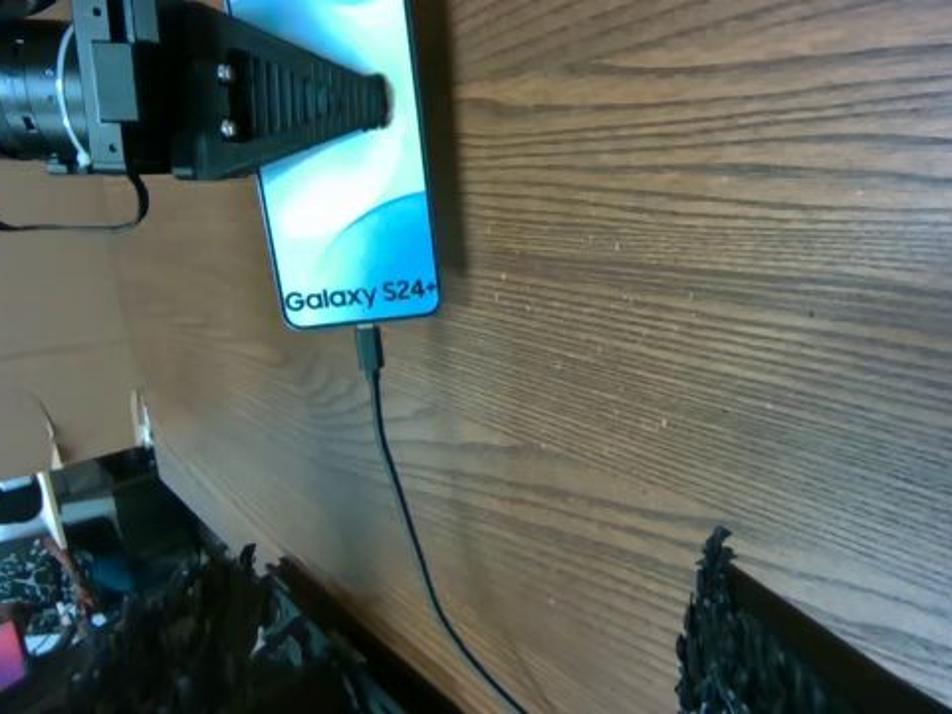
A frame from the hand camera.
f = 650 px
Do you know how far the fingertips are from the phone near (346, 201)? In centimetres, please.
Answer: About 22.2 centimetres
